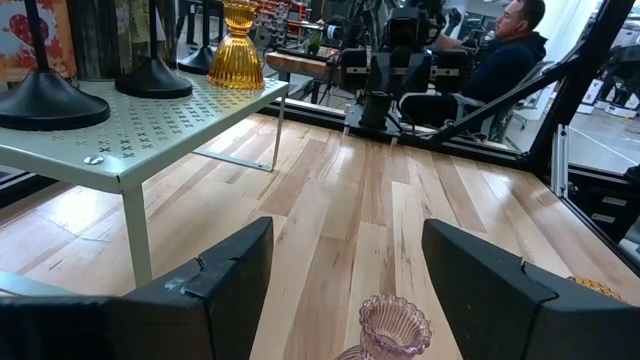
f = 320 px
> how far away is the pink holder seen at (389, 325) from the camera in this shot
Give it in m.
0.186 meters
> how far away is point (305, 117) from the camera in this shot
Give it in m.
0.782 meters
> how far away is point (55, 258) from the camera in this shot
Give it in m.
0.306 meters
